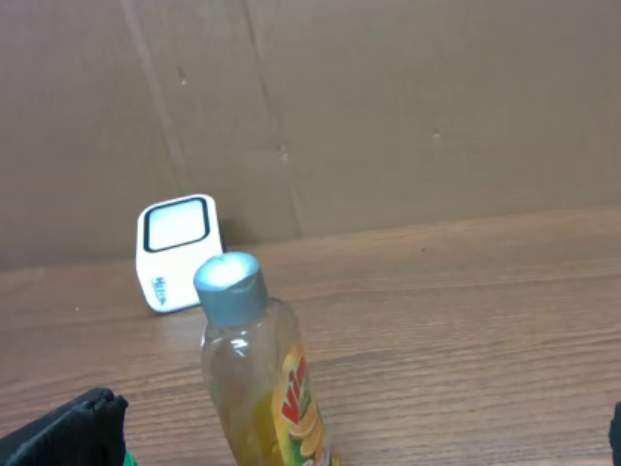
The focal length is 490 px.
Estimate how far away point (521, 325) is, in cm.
41.5
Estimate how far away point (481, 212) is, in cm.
63.4
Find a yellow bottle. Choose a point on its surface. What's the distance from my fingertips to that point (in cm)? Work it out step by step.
Where the fingertips would meet: pixel (379, 416), depth ≈ 9.5 cm
Yellow bottle: pixel (253, 352), depth ≈ 22.8 cm
Forward = object depth - fingertip depth = 22.8 - 9.5 = 13.3 cm
Right of the fingertips ≈ -5.9 cm
Down from the fingertips ≈ 1.9 cm
Distance = √(forward² + right² + down²) = √(13.3² + (-5.9)² + 1.9²) = 14.7 cm
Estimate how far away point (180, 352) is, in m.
0.456
